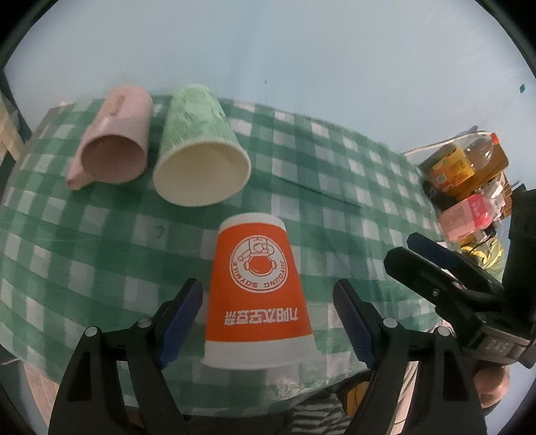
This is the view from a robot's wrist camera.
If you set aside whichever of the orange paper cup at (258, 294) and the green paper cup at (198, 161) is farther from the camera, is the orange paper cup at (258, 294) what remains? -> yes
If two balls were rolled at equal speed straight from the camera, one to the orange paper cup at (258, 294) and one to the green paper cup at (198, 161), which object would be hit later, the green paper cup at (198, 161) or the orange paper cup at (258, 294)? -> the green paper cup
